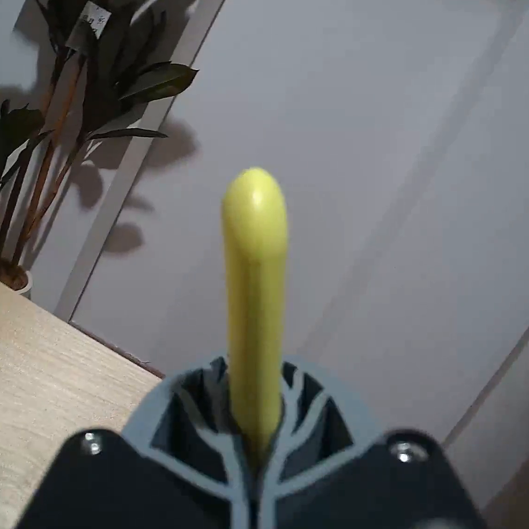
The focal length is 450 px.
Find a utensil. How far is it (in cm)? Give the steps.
Position in the image: (254, 282)
Edge pixels: (227, 320), (284, 318)
Size in the image = √((284 - 227)² + (320 - 318)²) = 57 px
Actual size ≈ 1.0 cm
Depth = focal length · actual size / size in the image = 450 · 1.0 / 57 = 7.9 cm
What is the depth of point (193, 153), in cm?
149.8
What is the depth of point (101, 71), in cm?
115.9
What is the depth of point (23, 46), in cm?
129.5
